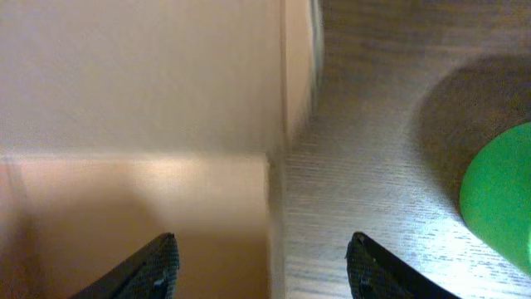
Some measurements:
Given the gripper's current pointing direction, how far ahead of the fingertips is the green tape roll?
About 1.5 in.
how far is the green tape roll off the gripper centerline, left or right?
4.5 in right.
